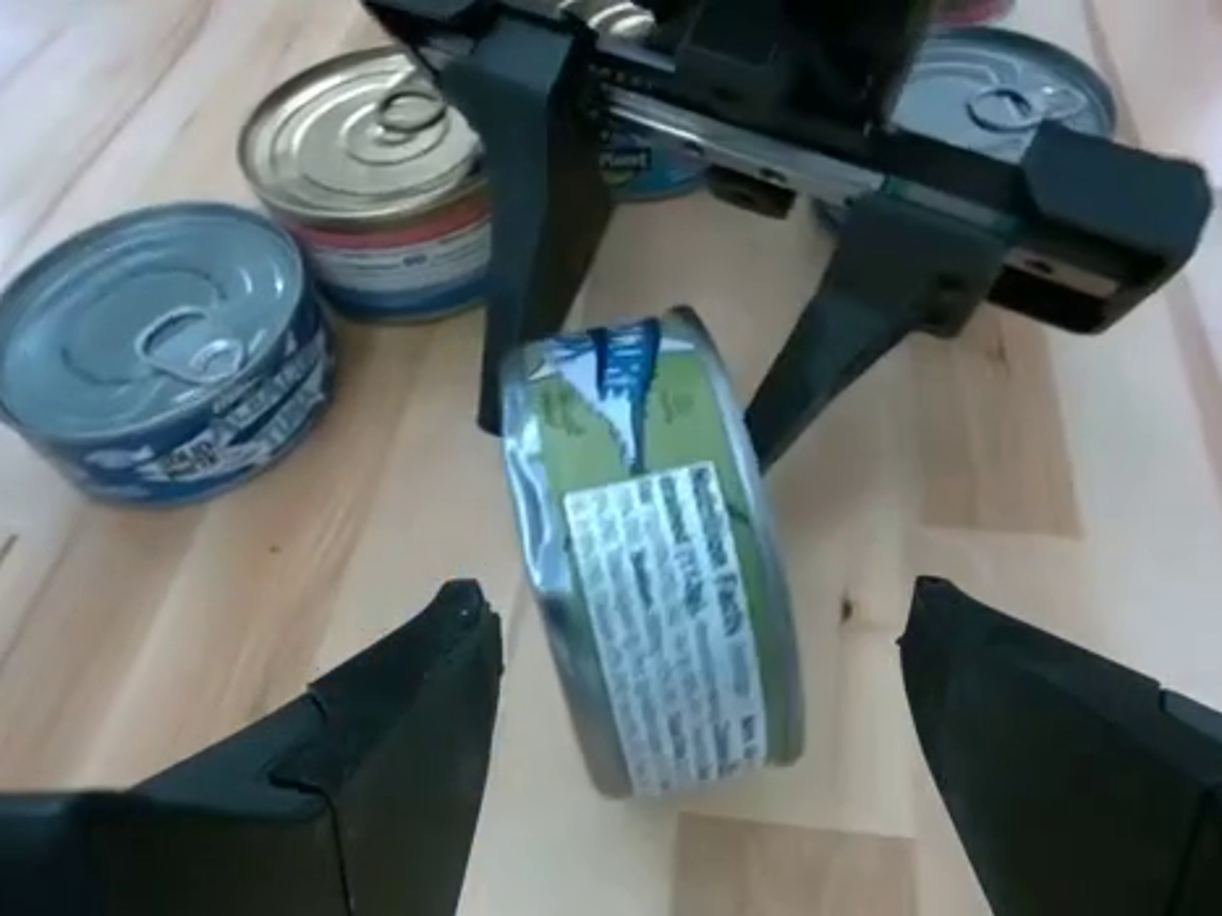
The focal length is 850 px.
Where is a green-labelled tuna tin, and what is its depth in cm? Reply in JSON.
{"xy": [652, 561], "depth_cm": 12.2}
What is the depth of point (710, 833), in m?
0.169
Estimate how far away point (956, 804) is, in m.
0.091
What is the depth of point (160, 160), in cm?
31.5
